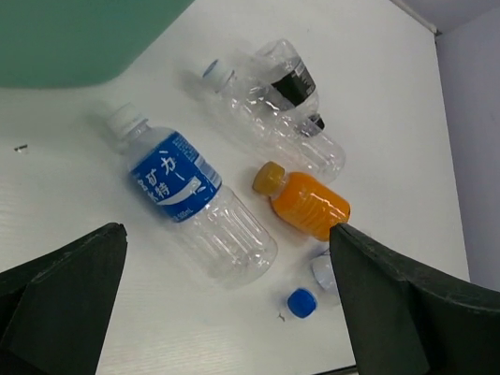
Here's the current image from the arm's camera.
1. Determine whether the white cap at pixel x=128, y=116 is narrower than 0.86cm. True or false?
False
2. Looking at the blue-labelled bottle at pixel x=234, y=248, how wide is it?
6.1cm
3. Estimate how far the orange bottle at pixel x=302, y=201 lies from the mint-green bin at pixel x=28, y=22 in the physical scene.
30.8cm
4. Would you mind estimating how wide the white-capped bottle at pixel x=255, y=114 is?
7.9cm
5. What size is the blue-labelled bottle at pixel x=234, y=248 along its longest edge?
23.2cm
